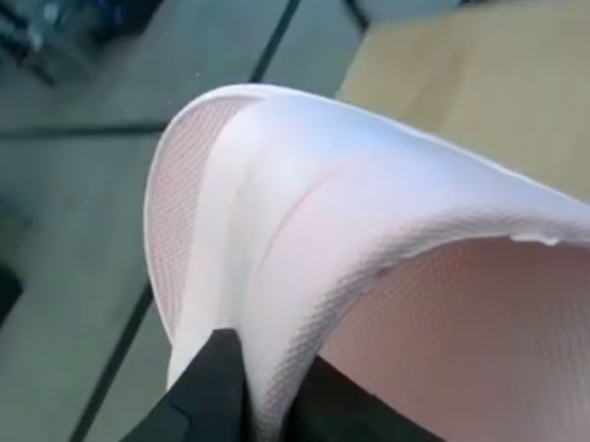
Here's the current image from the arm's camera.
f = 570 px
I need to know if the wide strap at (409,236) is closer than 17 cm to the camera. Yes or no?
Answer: yes
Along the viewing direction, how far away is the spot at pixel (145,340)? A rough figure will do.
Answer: About 184 cm.
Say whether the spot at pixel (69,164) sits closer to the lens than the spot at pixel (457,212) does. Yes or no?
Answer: no
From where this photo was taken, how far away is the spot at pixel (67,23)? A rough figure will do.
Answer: Somewhere near 330 cm.
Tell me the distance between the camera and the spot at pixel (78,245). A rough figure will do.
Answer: Approximately 237 cm.
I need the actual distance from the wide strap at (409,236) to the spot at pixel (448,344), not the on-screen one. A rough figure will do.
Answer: I'd say 7 cm.
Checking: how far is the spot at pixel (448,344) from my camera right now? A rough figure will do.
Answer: Roughly 14 cm from the viewpoint.
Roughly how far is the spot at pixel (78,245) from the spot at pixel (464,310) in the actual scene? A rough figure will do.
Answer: roughly 244 cm
